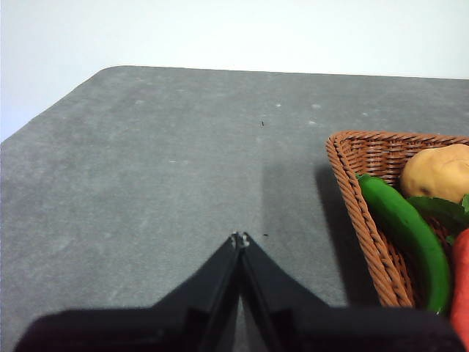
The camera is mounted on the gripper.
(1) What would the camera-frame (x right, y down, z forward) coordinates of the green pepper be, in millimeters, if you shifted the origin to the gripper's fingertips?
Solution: 132, 17, 127
